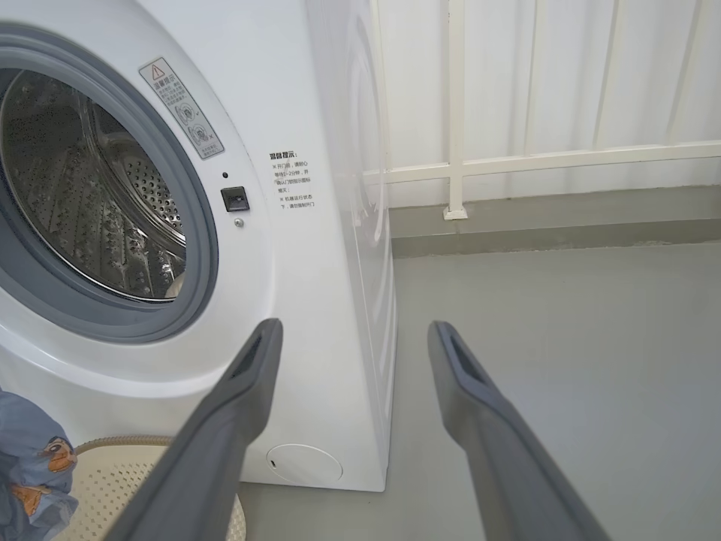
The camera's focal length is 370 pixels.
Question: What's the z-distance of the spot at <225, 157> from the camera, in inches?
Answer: approx. 12.1 inches

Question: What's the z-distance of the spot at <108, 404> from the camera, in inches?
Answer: approx. 19.1 inches

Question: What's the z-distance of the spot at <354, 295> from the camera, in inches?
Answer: approx. 13.7 inches

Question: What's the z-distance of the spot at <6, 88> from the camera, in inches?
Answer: approx. 14.0 inches

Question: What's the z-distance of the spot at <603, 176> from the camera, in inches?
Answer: approx. 41.7 inches

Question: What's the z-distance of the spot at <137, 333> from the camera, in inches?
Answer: approx. 16.8 inches

